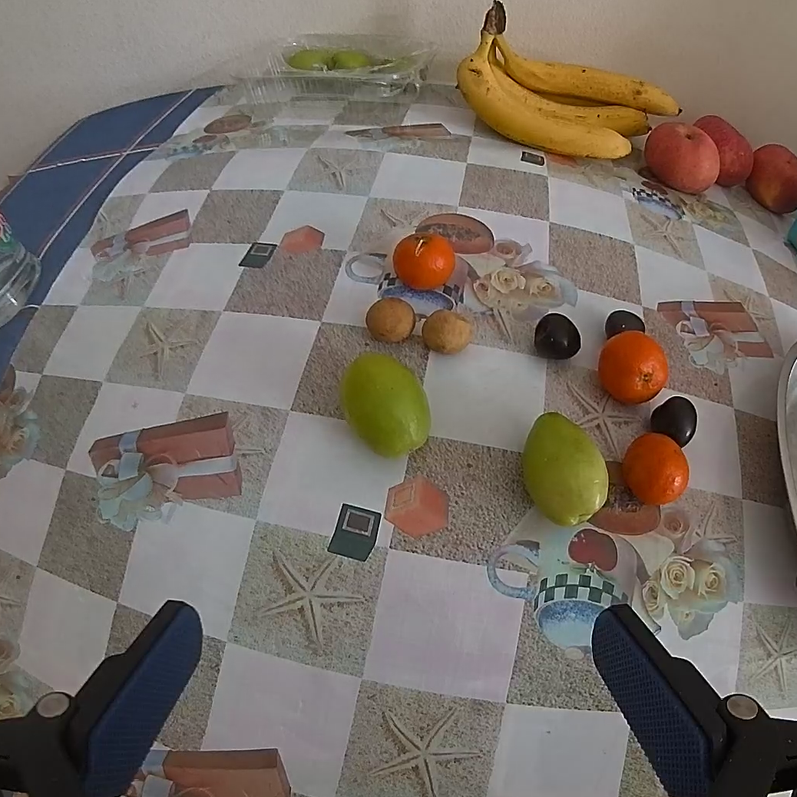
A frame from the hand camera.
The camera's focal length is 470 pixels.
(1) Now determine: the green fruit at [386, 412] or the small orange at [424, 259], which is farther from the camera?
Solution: the small orange
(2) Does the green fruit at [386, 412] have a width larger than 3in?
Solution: no
